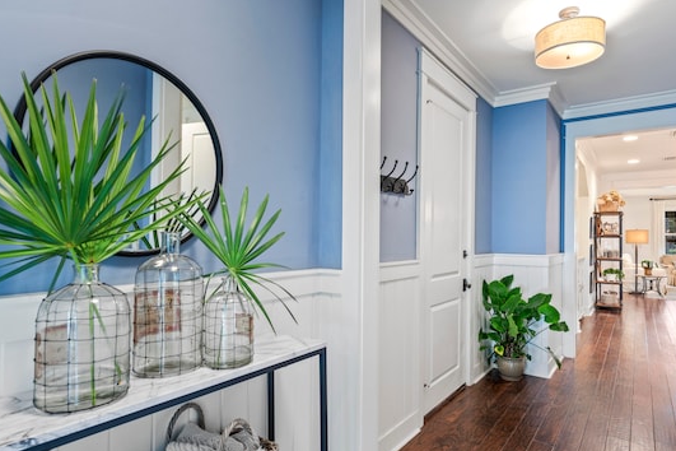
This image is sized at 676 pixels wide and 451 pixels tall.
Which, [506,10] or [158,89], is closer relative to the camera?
[158,89]

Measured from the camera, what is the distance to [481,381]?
337 centimetres

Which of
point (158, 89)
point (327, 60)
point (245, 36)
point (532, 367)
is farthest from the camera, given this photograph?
point (532, 367)

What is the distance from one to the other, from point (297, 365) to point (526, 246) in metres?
2.63

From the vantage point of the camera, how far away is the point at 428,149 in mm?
2691

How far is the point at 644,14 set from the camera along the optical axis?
239 centimetres

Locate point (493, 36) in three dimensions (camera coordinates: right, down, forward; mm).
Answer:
(983, -1195, 2673)

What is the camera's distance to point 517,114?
368 cm

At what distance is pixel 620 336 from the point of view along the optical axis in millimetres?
4904

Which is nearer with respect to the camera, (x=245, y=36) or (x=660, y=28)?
(x=245, y=36)

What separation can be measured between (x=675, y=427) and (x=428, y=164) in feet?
7.17

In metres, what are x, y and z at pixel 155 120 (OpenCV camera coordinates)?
(-0.52, -0.30, 1.23)

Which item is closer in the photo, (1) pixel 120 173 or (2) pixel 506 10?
(1) pixel 120 173

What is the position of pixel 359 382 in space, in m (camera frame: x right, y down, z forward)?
(0.09, 0.62, 1.67)

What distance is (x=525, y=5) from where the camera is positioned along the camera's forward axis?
230 centimetres

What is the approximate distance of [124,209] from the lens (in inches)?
36.3

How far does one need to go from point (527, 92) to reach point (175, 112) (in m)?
3.21

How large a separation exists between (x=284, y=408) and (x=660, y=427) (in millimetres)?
2397

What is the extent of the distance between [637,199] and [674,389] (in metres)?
8.99

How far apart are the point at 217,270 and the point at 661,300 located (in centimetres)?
921

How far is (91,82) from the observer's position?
107 centimetres

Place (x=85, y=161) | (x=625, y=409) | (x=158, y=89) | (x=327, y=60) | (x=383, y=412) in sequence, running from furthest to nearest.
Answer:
(x=625, y=409) → (x=383, y=412) → (x=327, y=60) → (x=158, y=89) → (x=85, y=161)

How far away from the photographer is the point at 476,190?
342 centimetres
